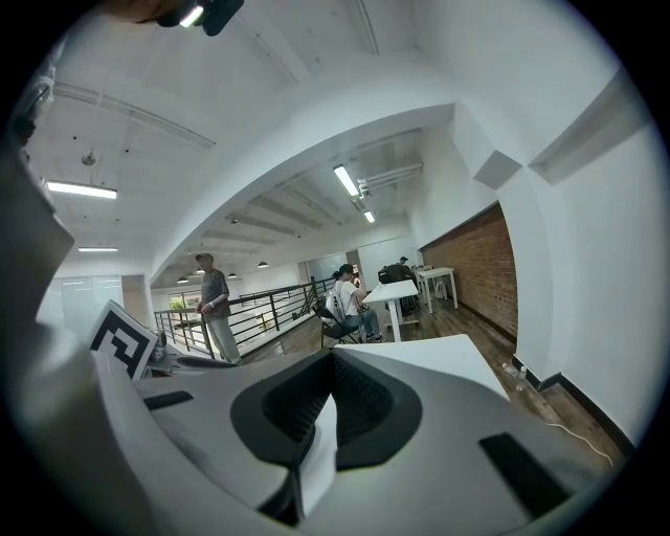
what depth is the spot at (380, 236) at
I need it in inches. 176.6 in
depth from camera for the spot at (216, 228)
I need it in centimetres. 343.4 cm
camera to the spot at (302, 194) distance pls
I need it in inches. 126.2 in
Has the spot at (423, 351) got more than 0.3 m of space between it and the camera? Yes
